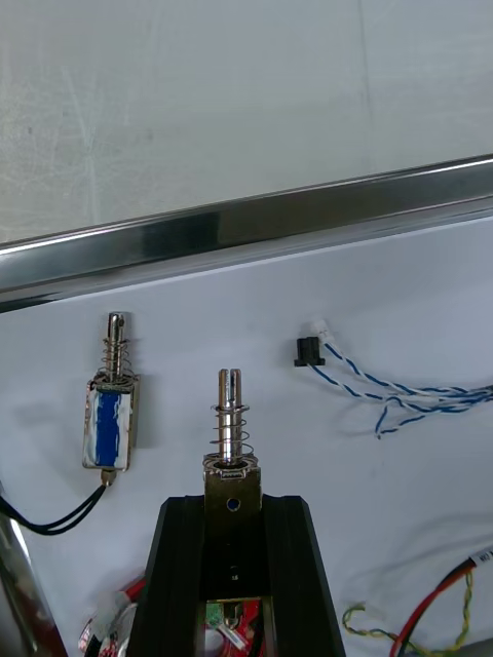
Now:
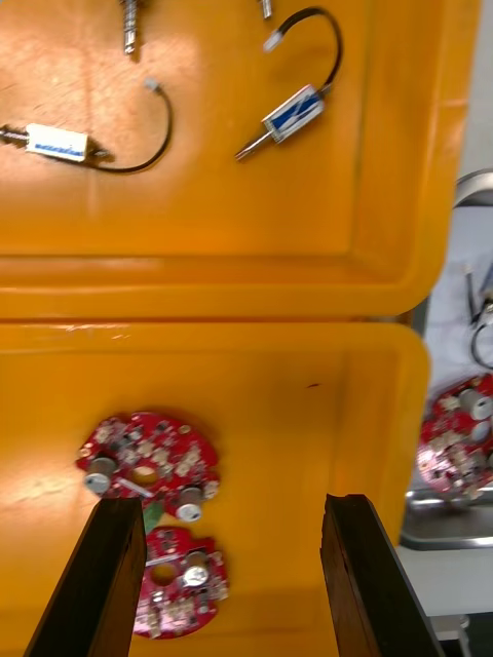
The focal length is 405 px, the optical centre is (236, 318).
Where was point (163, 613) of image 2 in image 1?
out of view
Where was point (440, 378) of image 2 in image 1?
[92, 583]
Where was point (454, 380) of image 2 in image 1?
[120, 580]
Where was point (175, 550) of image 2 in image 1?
out of view
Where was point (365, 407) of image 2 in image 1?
out of view
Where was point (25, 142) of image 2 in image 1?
out of view
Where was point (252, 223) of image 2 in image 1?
out of view
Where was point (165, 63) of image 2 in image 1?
out of view
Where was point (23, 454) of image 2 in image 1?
out of view
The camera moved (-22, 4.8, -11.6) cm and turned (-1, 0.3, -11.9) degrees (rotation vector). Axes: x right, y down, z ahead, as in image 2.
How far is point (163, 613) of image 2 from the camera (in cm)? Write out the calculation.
In image 1: out of view, so can't triangulate
Depth by eye ≈ 29.6 cm
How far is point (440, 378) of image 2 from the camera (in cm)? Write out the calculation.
In image 1: (92, 583)
Lens distortion: small
With the camera's turn undone = (92, 583) rotated by (1, -0.3, 11.9) degrees = (41, 539)
Parallax in x = 41 - 440 = -399 px
Pixels from centre = 41 - 236 = -195 px
Depth = (focal length · move right - pixels from centre · move ahead) / parallax = (405 · (-22) - (-195) · (-11.6)) / (-399) = (-8910 - 2262) / (-399) = -11172 / (-399) = 28.0 cm
